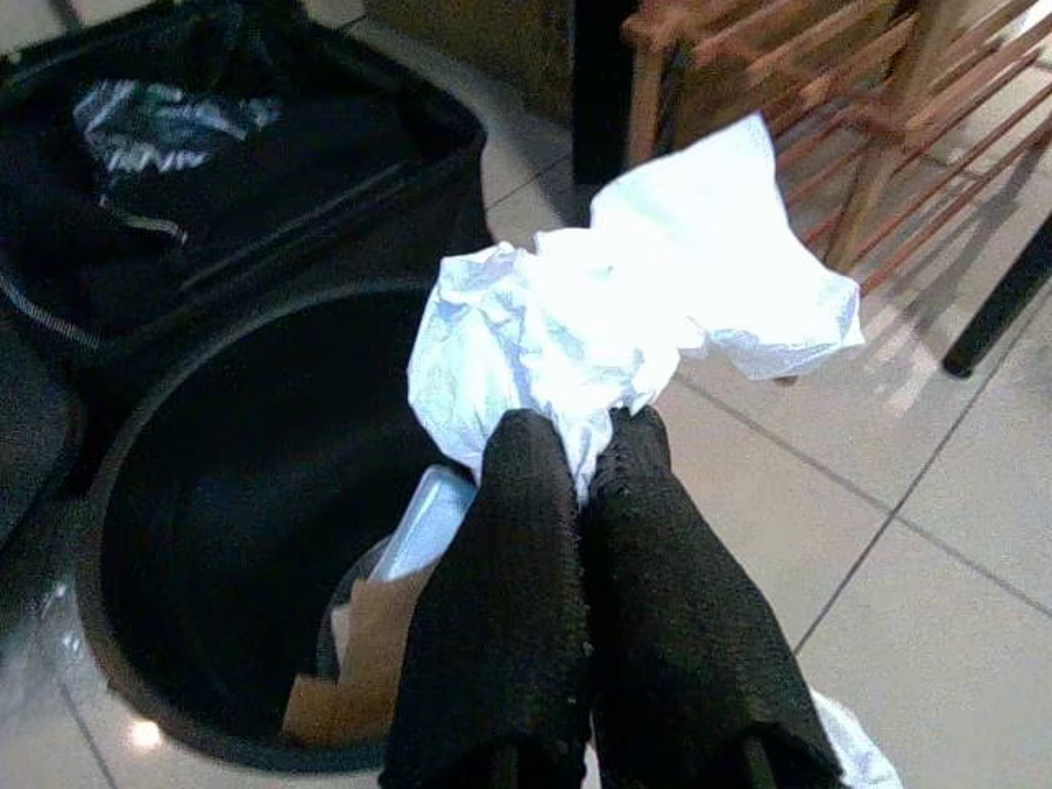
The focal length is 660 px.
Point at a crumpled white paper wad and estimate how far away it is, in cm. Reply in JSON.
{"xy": [632, 329], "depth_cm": 10.1}
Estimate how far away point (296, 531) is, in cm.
45.0
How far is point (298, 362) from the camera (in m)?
0.39
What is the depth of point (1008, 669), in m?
0.48
